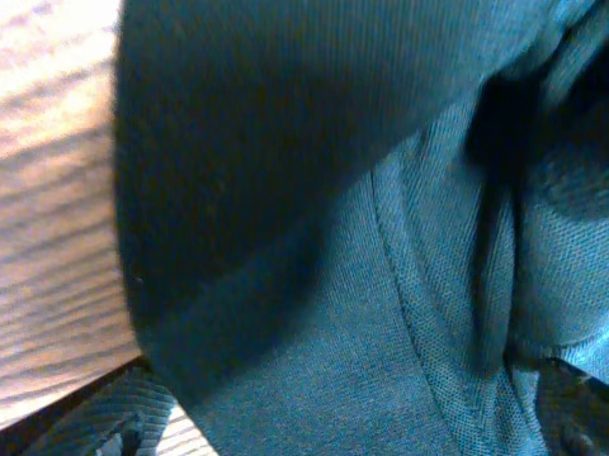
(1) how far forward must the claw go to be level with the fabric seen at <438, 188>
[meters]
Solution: 0.016 meters.
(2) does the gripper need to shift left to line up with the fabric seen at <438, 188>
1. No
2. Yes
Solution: 1. No
